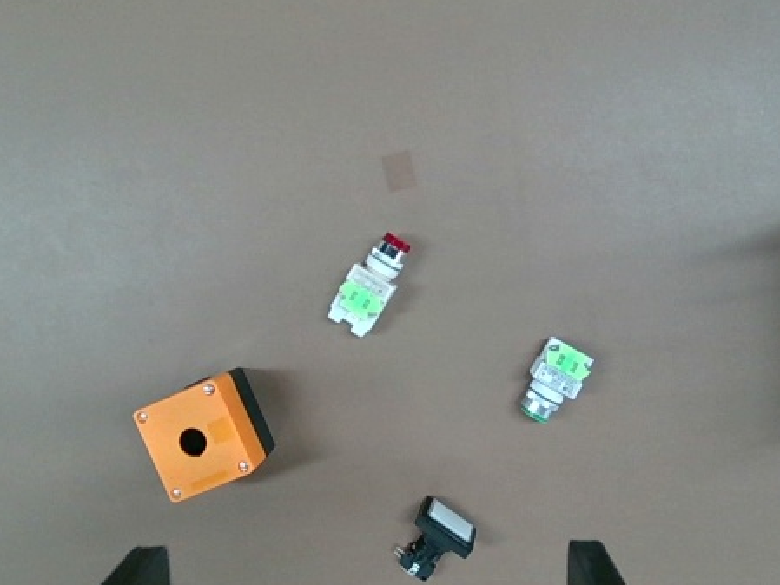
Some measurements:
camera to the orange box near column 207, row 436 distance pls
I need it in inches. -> about 19.9 in
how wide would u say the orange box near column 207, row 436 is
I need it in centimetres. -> about 9.0 cm
